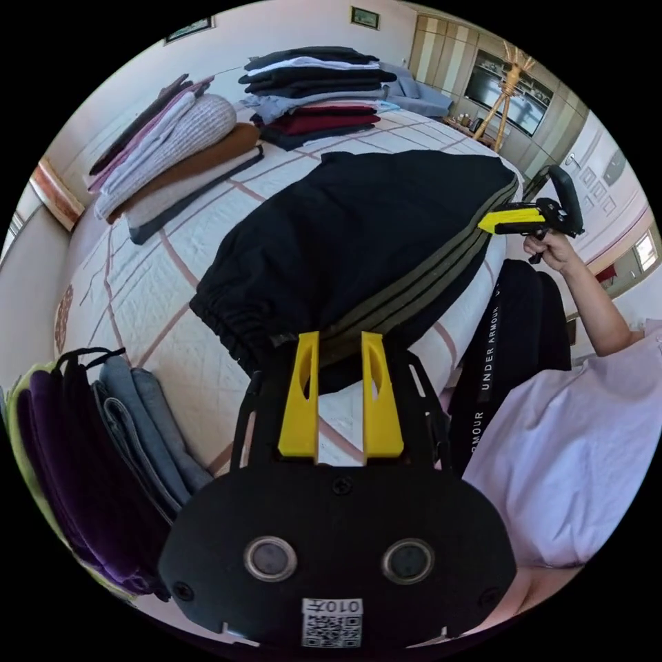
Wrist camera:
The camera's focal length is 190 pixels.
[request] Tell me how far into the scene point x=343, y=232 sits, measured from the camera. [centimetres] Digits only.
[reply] 28.7
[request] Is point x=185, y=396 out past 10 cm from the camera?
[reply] yep
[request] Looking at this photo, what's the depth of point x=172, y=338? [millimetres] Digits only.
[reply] 271
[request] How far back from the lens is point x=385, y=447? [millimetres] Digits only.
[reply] 62
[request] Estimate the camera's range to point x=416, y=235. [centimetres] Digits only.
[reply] 29.5
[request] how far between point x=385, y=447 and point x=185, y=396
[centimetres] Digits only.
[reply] 32.0
